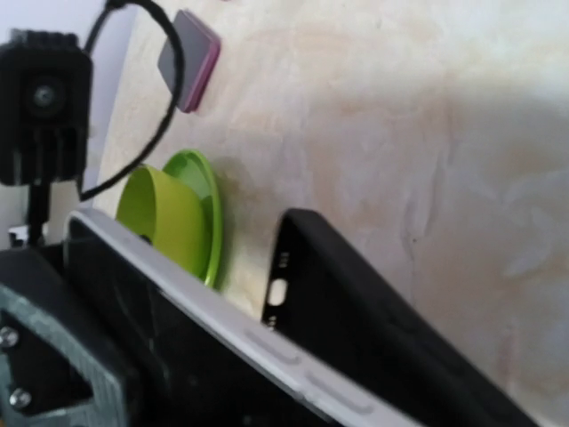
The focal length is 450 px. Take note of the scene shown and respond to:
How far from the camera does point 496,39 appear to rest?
0.165 m

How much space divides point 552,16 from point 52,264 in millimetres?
201

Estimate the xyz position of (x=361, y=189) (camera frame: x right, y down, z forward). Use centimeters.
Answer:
(4.0, -1.2, 22.0)

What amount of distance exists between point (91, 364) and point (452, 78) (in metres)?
0.171

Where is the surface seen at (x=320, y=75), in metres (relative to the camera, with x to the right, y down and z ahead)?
(0.023, -0.080, 0.257)

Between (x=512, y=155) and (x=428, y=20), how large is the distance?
0.262 feet

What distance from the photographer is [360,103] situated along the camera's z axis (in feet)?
0.745

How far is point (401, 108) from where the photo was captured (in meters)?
0.204

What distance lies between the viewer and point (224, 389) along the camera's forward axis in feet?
0.248

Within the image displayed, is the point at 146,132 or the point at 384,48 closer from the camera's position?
the point at 384,48

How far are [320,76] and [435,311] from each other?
14.9 centimetres

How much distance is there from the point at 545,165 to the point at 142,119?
48.2 centimetres

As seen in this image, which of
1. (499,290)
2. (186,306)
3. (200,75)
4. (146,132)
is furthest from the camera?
(146,132)

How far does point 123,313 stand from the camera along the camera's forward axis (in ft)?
0.334

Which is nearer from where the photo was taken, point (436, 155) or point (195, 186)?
point (436, 155)

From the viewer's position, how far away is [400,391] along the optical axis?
0.075m

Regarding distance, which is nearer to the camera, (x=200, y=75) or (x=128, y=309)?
(x=128, y=309)

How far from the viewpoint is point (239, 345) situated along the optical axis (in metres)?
0.070

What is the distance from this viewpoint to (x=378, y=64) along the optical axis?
219 mm

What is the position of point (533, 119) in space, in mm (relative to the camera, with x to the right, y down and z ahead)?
(92, -34, 150)

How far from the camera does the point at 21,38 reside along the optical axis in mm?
131

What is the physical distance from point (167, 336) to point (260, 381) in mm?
28

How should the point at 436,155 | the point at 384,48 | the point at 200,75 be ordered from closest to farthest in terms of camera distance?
the point at 436,155 < the point at 384,48 < the point at 200,75
